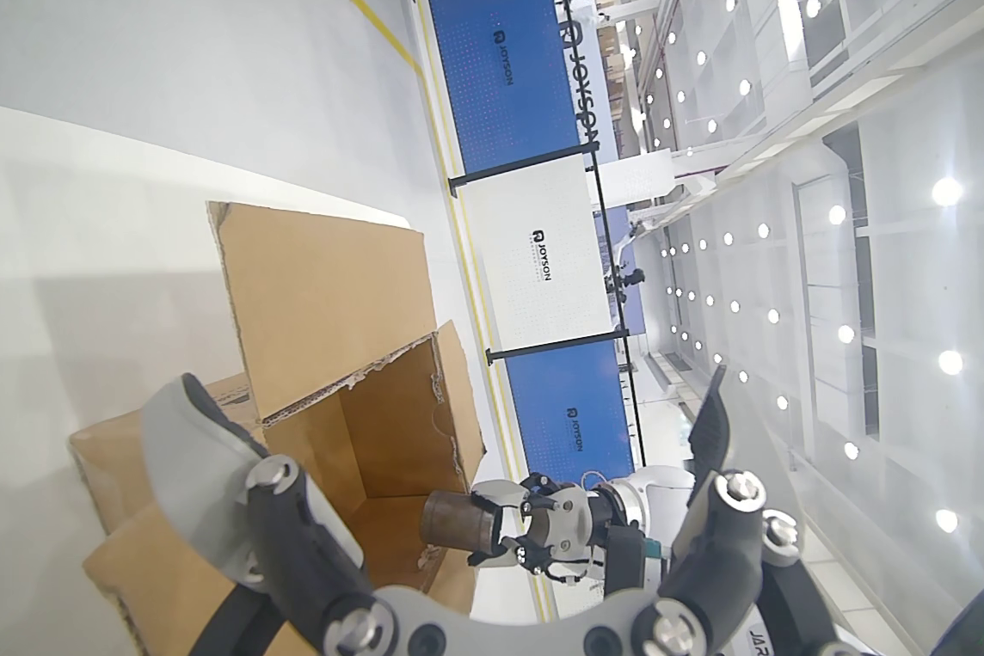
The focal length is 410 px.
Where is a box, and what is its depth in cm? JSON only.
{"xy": [337, 346], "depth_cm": 29.9}
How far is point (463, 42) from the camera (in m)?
2.94
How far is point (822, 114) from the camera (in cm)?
404.0
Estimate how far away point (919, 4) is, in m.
2.90
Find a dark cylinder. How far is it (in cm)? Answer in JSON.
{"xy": [456, 519], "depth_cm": 38.0}
